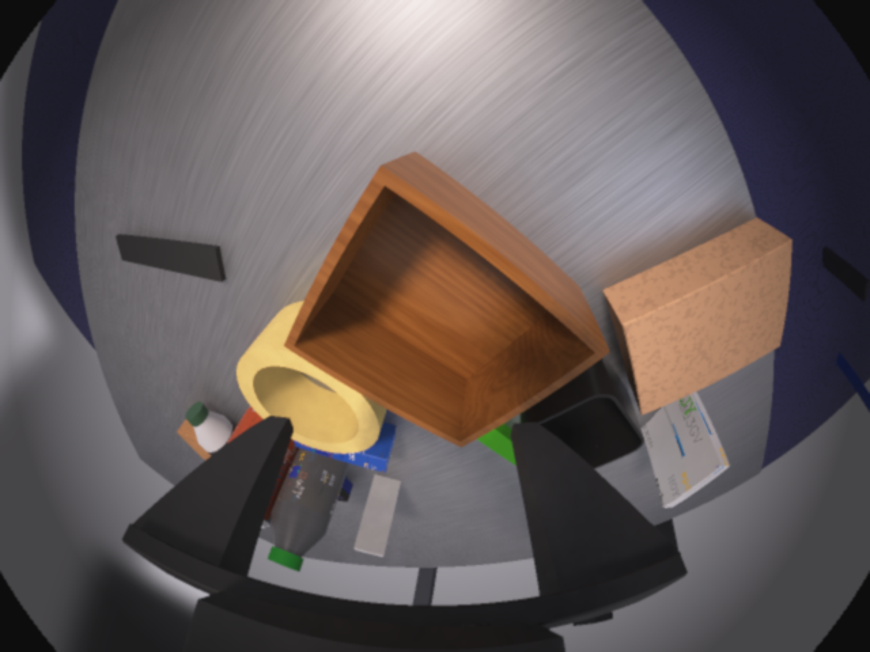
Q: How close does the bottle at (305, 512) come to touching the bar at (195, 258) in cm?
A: 17
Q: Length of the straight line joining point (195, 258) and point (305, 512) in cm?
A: 22
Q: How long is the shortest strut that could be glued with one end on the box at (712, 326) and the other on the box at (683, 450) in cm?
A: 3
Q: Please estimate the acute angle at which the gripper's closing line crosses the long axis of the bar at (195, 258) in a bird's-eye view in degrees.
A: 9
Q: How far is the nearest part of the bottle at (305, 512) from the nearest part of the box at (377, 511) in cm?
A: 4
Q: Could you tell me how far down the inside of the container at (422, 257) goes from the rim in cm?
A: 5
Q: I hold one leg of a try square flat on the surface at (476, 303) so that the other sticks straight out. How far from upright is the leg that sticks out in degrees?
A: 0
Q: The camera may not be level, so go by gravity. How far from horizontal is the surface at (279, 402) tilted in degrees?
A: 90
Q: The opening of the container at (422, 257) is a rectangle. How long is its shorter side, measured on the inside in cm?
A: 9
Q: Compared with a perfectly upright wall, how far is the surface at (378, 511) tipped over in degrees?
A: 0
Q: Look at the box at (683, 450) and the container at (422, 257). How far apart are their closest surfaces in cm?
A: 13
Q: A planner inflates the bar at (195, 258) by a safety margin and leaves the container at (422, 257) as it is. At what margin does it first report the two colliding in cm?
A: 9
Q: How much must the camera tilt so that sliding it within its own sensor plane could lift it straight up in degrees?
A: 53
